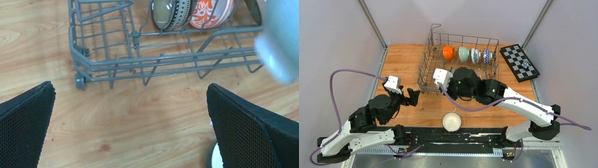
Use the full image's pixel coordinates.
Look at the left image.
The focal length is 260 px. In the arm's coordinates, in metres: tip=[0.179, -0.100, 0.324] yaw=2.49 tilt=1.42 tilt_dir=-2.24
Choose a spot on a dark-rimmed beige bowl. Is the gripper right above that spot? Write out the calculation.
Dark-rimmed beige bowl: pixel (172, 1)
Going straight down, the gripper lands at: (106, 165)
Error right in the image ≈ 0.098 m
Error up in the image ≈ 0.269 m
Image right, in the arm's axes = (cos(yaw), sin(yaw)) = (cos(2.49), sin(2.49)) = (-0.795, 0.606)
Image up, in the arm's axes = (-sin(yaw), cos(yaw)) = (-0.606, -0.795)
Move = error right * image right + error up * image up = 0.098 * (-0.795, 0.606) + 0.269 * (-0.606, -0.795) = (-0.241, -0.154) m
New position = tip + move = (0.179, -0.100) + (-0.241, -0.154) = (-0.062, -0.254) m
Distance to move = sqrt((-0.241)^2 + (-0.154)^2) = 0.286 m
Lined up (within 0.02 m)? 0.286 >= 0.02, so no
